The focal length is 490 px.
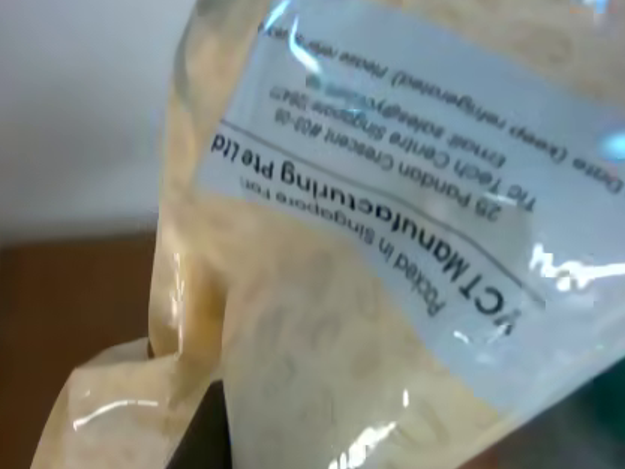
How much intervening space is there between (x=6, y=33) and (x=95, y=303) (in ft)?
1.024

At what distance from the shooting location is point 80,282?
0.605m

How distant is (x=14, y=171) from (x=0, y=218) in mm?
106

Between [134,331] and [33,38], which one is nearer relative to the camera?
[33,38]

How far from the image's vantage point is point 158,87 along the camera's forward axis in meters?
0.461

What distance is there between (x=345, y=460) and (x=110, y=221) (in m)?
0.630

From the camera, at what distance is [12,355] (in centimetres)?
55.8

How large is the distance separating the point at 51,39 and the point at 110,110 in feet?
0.277

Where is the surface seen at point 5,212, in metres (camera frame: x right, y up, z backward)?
(-0.389, 0.028, -0.608)

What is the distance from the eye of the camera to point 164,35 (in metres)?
0.414

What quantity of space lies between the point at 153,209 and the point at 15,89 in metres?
0.211

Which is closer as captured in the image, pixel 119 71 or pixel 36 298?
pixel 119 71

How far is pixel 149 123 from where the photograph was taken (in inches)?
19.63

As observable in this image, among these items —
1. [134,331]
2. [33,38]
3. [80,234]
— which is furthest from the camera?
[80,234]

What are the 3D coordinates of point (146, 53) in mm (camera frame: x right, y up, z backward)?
(-148, 161, -429)

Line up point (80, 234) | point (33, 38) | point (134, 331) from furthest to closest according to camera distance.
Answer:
point (80, 234)
point (134, 331)
point (33, 38)

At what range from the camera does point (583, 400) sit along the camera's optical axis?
42.5 cm

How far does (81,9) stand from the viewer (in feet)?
1.284

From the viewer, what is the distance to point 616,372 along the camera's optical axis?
0.414m

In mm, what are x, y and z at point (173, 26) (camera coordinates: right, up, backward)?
(-118, 175, -408)

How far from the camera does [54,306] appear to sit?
1.934 feet

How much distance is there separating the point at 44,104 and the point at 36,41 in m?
0.073
